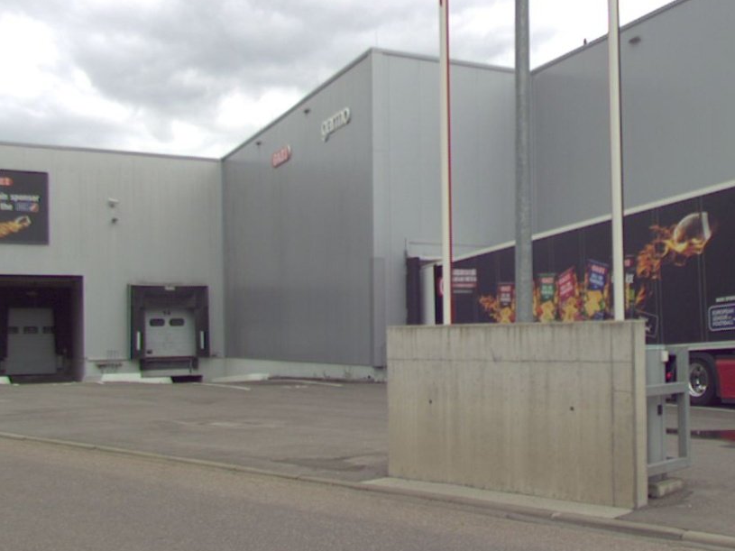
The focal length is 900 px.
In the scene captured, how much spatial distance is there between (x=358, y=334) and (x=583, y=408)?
20.3m

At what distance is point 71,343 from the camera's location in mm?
46069

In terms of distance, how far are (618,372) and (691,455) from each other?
45.6 inches

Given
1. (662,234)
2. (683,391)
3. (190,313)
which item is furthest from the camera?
(190,313)

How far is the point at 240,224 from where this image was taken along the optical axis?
39867mm

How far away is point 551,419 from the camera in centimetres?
716

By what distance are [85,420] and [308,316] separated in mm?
15298

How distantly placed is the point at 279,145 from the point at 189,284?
1026cm

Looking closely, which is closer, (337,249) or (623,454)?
(623,454)

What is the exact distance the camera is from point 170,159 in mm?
42060

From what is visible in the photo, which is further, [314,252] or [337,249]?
[314,252]

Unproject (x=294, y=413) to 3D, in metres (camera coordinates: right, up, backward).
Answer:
(-1.34, -2.53, -16.97)

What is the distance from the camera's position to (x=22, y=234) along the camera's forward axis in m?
39.4

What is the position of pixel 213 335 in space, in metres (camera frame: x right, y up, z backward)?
(-7.01, -2.73, -42.25)

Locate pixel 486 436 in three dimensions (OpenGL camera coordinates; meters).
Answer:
(1.04, -1.36, -7.64)

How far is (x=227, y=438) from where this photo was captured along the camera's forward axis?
12.6 m

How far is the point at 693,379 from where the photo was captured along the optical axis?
24.2 feet

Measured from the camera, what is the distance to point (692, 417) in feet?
23.8

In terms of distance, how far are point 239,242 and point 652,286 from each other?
988 inches

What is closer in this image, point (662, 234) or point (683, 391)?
point (683, 391)

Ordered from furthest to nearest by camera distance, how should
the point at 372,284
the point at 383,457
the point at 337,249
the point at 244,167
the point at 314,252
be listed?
1. the point at 244,167
2. the point at 314,252
3. the point at 337,249
4. the point at 372,284
5. the point at 383,457

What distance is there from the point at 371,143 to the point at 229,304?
16489mm

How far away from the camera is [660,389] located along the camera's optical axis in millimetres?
6883
